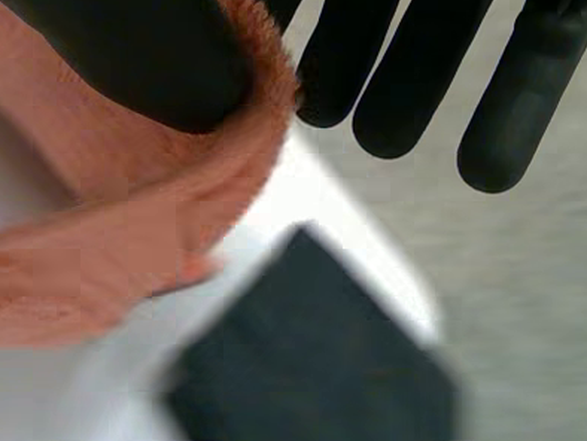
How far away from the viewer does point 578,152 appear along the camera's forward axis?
64.5 centimetres

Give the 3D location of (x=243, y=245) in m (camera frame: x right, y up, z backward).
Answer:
(-0.043, -0.021, -0.517)

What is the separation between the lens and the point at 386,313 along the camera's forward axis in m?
0.47

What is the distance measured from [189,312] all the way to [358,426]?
5.62 inches

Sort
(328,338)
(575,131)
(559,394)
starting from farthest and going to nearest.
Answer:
(559,394) → (575,131) → (328,338)

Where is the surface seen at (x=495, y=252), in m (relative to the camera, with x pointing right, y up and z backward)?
(0.250, -0.039, -0.725)

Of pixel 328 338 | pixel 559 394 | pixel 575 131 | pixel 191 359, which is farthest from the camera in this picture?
pixel 559 394

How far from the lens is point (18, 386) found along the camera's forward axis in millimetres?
307

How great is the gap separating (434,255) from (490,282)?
7.8 centimetres

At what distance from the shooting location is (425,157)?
70.3cm

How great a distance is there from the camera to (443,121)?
67.8 centimetres

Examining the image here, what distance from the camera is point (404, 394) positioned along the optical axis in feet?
1.44

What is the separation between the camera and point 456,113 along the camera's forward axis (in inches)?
26.38

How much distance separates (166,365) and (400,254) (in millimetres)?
443

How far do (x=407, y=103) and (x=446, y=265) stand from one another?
65.2 centimetres

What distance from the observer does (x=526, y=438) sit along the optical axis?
0.82m

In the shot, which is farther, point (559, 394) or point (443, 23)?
point (559, 394)

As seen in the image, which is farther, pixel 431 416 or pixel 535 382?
pixel 535 382

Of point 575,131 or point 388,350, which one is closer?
point 388,350

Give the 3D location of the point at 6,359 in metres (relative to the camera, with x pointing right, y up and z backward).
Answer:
(-0.146, -0.071, -0.310)

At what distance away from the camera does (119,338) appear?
1.209 feet

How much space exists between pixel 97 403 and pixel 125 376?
0.03 meters

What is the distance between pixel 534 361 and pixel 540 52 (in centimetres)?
73.9
